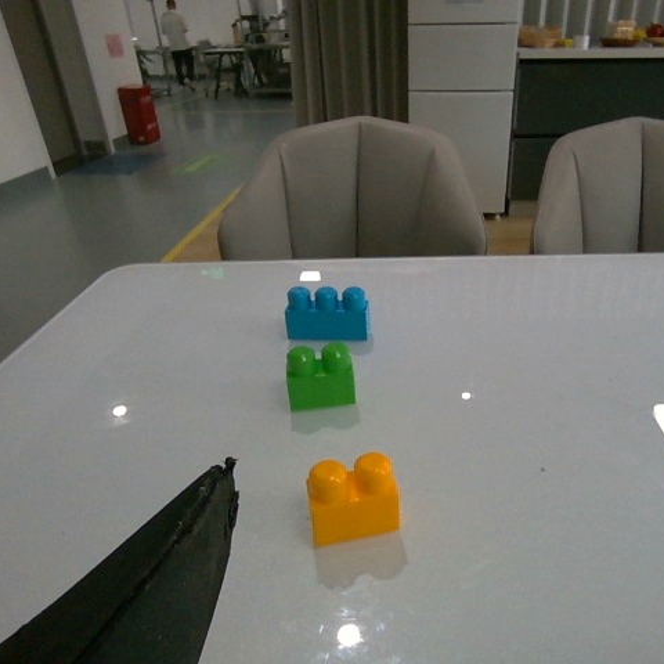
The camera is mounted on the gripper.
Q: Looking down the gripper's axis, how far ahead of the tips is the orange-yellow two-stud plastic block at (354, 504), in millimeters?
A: ~198mm
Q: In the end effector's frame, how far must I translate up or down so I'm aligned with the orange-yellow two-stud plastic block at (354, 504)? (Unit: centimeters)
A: down 22.1cm
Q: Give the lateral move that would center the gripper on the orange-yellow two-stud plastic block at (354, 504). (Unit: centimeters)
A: left 3.7cm
